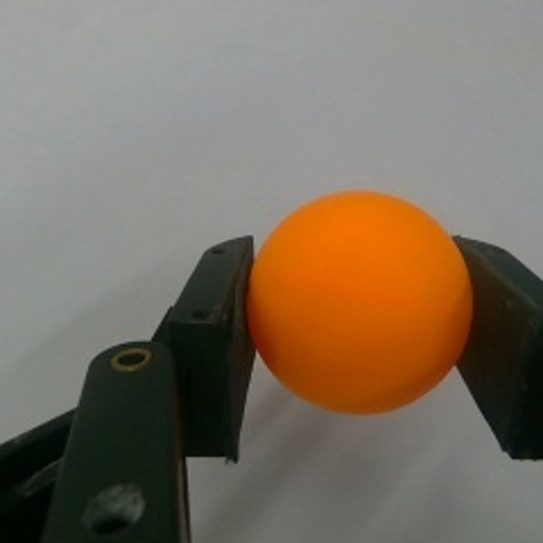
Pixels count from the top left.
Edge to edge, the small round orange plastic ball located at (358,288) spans 4.1 cm.
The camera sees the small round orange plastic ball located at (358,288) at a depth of 8.2 cm.
